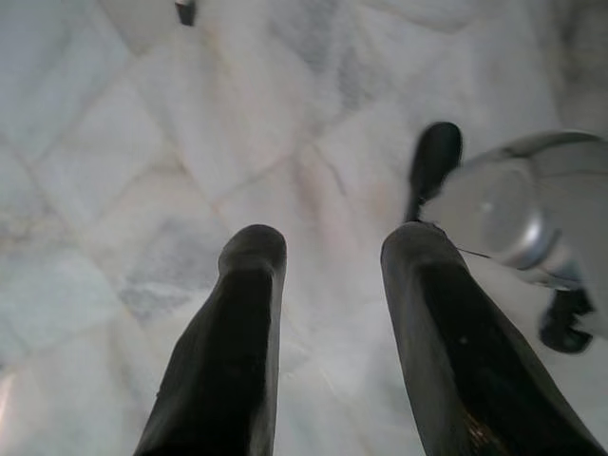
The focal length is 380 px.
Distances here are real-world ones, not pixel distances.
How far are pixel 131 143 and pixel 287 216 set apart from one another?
0.973 feet

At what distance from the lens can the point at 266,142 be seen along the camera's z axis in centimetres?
61.4

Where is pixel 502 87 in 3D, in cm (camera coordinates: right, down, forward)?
(28.8, -20.2, 54.8)

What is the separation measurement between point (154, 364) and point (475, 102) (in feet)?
2.27

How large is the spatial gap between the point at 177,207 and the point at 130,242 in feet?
0.34

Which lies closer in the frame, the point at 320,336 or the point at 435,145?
the point at 435,145

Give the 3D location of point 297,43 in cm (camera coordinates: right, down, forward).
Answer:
(-0.8, -28.1, 58.0)

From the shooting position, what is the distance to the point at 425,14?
1.793 feet

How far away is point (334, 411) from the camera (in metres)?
0.66

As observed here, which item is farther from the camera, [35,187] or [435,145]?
[35,187]

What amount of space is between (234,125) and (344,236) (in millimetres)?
251

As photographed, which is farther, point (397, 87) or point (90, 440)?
point (90, 440)

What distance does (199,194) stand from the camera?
0.65 meters

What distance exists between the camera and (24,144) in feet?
2.28

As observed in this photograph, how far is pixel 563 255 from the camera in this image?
0.23m

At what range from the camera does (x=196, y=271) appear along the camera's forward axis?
0.66 meters

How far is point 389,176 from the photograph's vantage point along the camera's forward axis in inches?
23.29

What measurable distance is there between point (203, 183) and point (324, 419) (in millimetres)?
456

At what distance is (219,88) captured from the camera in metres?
0.61

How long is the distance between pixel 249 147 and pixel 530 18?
44.5 centimetres

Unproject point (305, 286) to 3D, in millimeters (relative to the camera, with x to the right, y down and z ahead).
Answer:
(4, 98, 643)
